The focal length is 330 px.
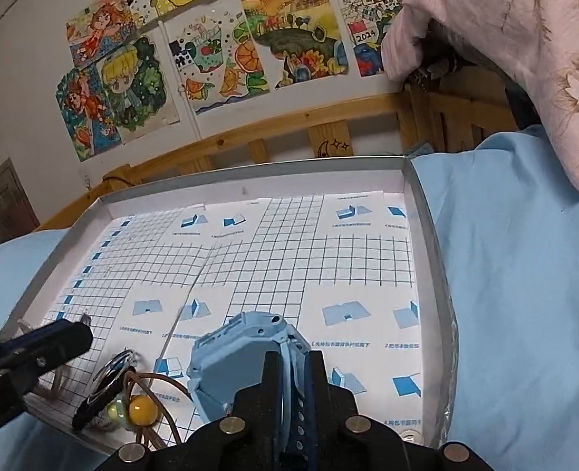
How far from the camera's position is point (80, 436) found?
0.413 ft

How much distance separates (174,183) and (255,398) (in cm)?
28.9

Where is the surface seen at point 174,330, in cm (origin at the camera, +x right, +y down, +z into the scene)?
(-7.8, 6.2, 20.2)

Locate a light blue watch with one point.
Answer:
(242, 361)

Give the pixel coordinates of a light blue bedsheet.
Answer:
(575, 319)

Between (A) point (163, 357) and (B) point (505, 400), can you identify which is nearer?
(B) point (505, 400)

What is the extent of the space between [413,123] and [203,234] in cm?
81.6

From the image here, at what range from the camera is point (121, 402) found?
0.14 meters

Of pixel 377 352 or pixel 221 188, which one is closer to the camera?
pixel 377 352

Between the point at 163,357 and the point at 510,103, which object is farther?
the point at 510,103

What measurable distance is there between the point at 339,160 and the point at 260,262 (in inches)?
4.57

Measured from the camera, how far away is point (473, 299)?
0.497 feet

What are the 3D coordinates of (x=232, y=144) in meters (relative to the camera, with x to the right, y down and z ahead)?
(-0.176, -0.290, 0.994)

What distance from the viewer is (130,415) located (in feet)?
0.46

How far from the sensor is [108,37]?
0.88 meters

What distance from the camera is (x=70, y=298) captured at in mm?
258

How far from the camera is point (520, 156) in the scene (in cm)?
22.1

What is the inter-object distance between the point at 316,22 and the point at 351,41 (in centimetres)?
11.9

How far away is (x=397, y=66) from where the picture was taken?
2.340 feet
